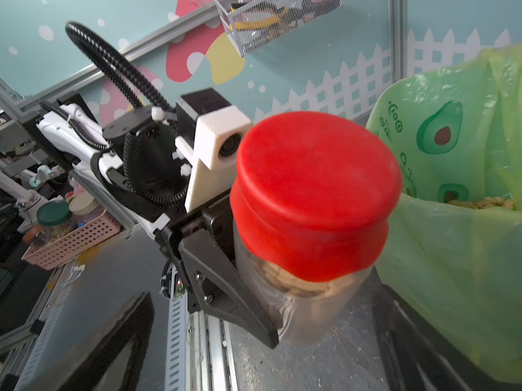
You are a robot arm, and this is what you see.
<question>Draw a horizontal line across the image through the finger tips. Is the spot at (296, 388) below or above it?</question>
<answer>below</answer>
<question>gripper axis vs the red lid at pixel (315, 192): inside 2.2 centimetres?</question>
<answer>no</answer>
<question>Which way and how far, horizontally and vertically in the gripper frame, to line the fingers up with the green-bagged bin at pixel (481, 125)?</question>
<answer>right 26.4 centimetres; up 2.1 centimetres</answer>
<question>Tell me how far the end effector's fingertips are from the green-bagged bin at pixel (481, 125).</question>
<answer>33.7 centimetres</answer>
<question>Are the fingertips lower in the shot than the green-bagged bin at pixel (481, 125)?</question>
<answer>yes</answer>
